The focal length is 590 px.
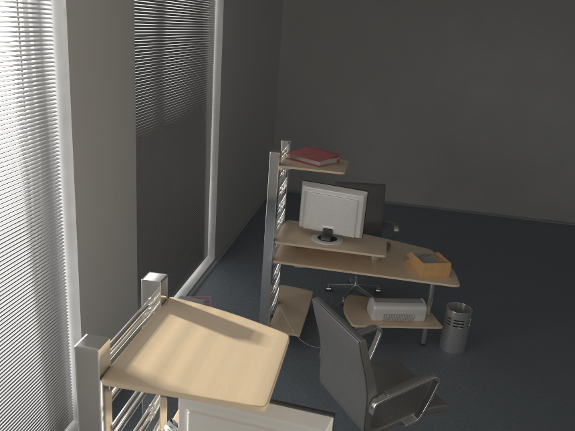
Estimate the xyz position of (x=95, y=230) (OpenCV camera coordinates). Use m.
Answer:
(-1.11, 0.09, 3.41)

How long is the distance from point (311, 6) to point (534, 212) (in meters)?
4.32

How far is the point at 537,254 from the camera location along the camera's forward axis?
23.7 feet

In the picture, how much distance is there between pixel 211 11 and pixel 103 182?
2.53 metres

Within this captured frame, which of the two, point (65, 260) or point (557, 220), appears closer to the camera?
point (65, 260)

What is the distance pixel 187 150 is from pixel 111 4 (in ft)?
6.35

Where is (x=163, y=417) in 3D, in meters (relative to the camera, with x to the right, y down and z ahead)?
(-0.48, 0.78, 2.26)

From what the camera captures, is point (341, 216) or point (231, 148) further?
point (231, 148)

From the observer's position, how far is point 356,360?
9.51ft

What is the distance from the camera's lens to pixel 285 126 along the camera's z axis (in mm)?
8824

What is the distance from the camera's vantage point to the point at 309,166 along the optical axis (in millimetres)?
4295

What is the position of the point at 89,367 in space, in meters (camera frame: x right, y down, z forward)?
(-0.55, 0.42, 1.63)

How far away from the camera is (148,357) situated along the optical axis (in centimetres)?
176

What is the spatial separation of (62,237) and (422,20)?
6393 mm

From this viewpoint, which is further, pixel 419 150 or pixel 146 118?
pixel 419 150

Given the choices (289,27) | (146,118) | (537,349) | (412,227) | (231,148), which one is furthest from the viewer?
(289,27)

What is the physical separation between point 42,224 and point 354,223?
228cm

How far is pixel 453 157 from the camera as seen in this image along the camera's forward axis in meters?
8.55

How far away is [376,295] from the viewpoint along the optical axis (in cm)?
576

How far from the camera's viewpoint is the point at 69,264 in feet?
10.7

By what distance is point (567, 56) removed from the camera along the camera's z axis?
312 inches

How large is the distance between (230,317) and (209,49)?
12.8 ft

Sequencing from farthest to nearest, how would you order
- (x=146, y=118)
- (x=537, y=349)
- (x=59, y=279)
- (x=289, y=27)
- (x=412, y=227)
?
(x=289, y=27)
(x=412, y=227)
(x=537, y=349)
(x=146, y=118)
(x=59, y=279)
